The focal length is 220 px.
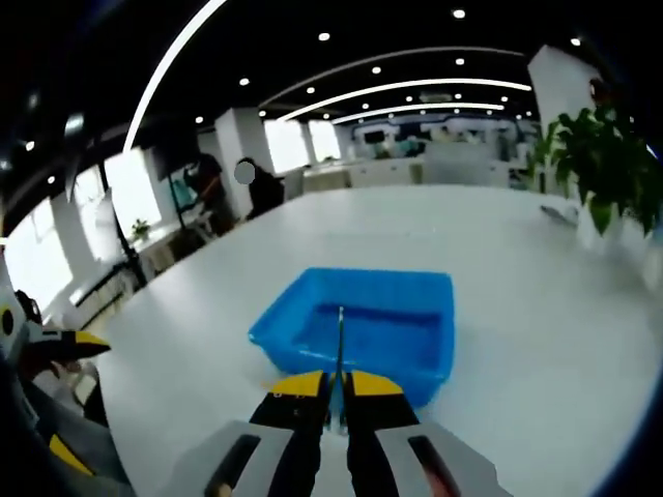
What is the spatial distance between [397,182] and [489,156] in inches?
52.99

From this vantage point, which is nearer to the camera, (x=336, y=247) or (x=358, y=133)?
(x=336, y=247)

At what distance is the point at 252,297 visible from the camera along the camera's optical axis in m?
0.333

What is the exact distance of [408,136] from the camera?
4487 millimetres

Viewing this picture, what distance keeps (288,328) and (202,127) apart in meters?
4.972

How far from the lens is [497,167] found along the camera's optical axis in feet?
5.456

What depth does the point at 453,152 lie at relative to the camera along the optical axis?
3.952 ft

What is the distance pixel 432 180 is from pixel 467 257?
1.250 meters

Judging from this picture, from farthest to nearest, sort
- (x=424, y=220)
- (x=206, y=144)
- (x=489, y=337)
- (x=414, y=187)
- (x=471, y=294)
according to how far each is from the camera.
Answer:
(x=206, y=144) → (x=414, y=187) → (x=424, y=220) → (x=471, y=294) → (x=489, y=337)

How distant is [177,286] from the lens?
443 millimetres

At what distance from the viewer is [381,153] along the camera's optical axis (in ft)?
15.564

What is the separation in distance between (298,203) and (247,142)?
3.306 meters

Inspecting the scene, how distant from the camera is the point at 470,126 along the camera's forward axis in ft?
12.152

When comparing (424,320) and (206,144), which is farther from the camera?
(206,144)

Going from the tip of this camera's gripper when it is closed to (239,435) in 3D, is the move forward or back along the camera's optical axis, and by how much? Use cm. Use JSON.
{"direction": "back", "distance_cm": 7.9}

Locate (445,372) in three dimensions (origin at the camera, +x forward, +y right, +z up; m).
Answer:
(0.111, 0.068, -0.067)

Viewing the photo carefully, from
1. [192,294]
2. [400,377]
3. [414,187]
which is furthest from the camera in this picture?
[414,187]

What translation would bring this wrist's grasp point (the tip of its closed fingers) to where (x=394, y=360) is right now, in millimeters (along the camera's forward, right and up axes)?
(59, 51, -28)

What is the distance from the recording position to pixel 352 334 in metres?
0.225

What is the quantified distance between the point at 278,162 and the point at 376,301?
5.055 m

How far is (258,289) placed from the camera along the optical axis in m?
0.354

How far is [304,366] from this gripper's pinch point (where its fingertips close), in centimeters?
5.9

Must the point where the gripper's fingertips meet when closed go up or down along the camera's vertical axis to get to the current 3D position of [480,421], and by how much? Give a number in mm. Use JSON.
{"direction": "down", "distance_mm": 59}

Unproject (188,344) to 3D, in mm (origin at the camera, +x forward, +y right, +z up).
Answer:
(250, -212, -116)

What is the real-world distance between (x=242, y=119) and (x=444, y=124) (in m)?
4.438

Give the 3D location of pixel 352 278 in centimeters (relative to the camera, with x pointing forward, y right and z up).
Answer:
(24.4, 2.0, -1.6)

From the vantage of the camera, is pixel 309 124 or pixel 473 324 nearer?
pixel 473 324
